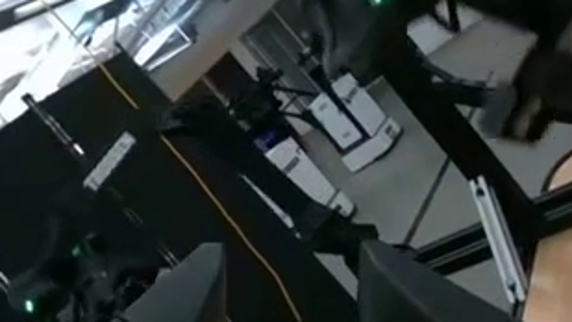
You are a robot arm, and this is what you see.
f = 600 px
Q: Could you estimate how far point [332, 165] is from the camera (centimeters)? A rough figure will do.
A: Roughly 527cm from the viewpoint.
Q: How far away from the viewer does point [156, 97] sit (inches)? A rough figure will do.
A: Maybe 104in.
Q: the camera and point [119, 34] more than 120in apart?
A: Yep
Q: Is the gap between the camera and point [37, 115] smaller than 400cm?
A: Yep
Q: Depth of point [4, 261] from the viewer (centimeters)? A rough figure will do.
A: Point [4, 261] sits about 208cm away.
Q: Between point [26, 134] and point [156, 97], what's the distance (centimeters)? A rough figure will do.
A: About 60cm.
